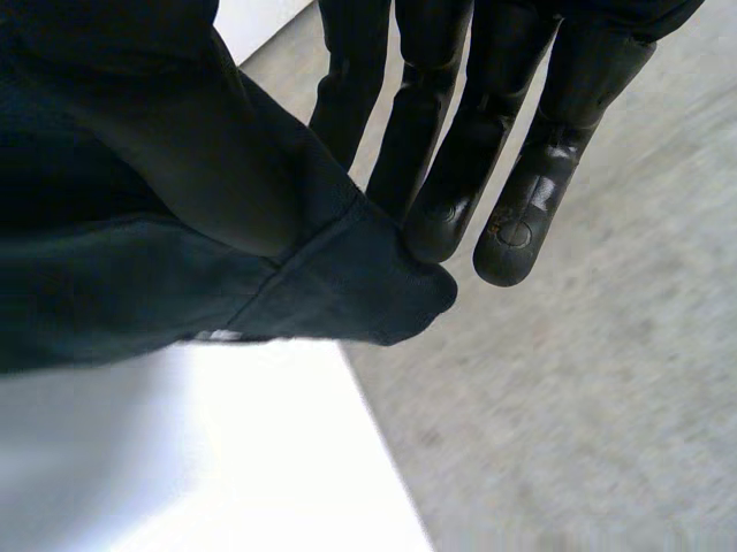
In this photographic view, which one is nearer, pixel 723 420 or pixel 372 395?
pixel 723 420

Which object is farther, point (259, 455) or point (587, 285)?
point (587, 285)

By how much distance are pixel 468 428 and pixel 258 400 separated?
0.317 m

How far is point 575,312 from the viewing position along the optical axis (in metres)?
0.610

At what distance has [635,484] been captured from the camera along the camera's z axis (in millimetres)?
558

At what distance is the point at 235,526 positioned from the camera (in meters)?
0.383

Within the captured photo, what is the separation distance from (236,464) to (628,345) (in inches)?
19.39

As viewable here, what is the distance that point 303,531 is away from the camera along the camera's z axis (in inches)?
17.68

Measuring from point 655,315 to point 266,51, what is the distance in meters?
0.814

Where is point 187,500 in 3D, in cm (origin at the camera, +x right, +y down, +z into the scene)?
(-14.1, 18.2, 35.8)

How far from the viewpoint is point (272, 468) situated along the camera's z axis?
458mm

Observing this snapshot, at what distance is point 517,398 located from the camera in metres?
0.627

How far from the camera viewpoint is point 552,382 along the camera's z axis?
0.611 meters

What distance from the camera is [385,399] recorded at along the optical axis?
705 millimetres

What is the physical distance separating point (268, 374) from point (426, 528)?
345mm

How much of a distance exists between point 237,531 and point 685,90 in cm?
72.8

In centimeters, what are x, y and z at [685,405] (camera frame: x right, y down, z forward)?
(39.1, 16.2, 54.7)

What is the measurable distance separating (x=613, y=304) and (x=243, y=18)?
771 millimetres

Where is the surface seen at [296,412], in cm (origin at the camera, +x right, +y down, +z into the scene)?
(-8.2, 16.8, 54.4)

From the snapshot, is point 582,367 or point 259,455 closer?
point 259,455

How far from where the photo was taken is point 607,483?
1.872 feet
